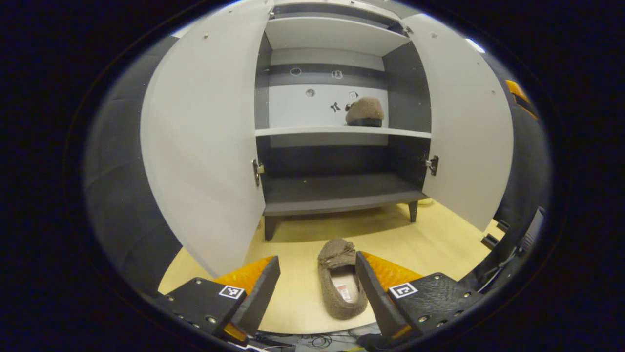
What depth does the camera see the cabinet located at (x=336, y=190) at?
~46.4 cm
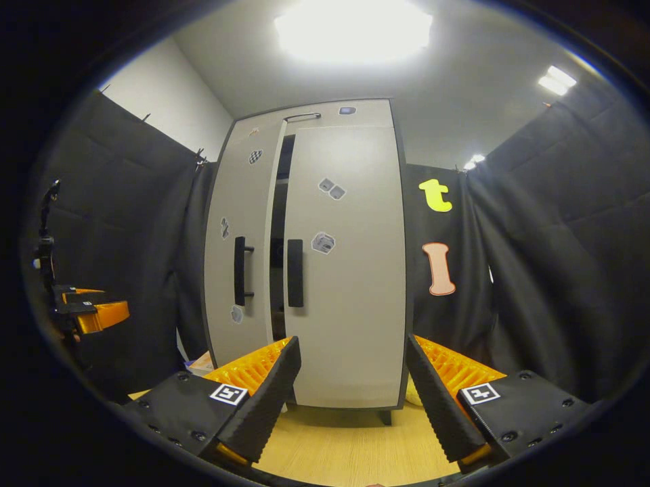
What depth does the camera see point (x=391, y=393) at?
~34.8 cm
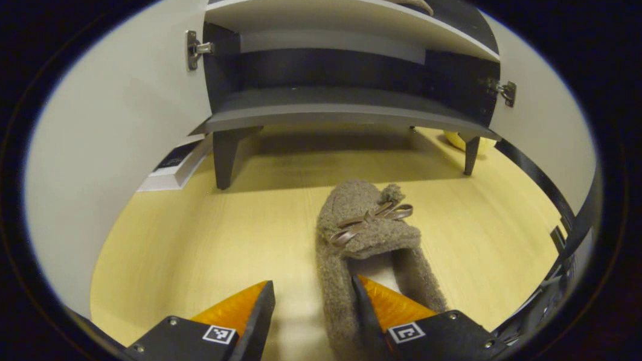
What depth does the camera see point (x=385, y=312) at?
~8.1 cm
